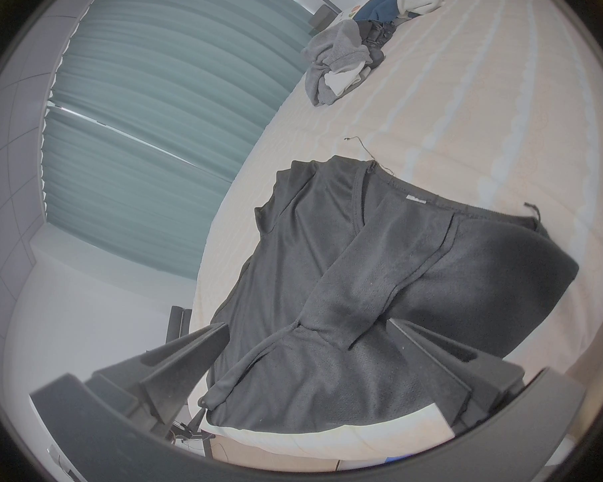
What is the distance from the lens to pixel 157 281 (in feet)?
6.315

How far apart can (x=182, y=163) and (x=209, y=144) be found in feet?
1.085

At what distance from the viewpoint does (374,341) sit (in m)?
0.110

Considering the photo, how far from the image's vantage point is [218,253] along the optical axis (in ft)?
2.441

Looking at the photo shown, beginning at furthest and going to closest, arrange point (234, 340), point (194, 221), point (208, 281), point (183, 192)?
point (194, 221) → point (183, 192) → point (208, 281) → point (234, 340)

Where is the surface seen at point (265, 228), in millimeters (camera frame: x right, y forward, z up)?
(-72, 338, 25)

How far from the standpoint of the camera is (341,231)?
183 mm

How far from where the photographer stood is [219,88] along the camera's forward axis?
102.5 cm

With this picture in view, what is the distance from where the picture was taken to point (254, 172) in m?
0.713

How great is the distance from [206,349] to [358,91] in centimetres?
43.4

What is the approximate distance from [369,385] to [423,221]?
0.127 meters

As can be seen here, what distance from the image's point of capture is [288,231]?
0.262 m

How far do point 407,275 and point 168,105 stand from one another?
1888 mm

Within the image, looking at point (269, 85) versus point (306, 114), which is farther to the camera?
point (269, 85)

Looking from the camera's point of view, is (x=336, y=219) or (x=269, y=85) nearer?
(x=336, y=219)

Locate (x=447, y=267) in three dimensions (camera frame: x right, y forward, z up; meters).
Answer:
(0.096, 0.092, -0.018)

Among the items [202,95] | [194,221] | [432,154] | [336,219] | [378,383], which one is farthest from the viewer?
[194,221]

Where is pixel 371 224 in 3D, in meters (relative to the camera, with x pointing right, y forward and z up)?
(0.064, 0.151, 0.015)

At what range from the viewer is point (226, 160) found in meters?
1.425

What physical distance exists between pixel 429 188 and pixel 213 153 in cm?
171.1

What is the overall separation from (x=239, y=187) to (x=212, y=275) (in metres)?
0.491

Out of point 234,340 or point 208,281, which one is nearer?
point 234,340

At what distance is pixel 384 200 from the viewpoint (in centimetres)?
15.0
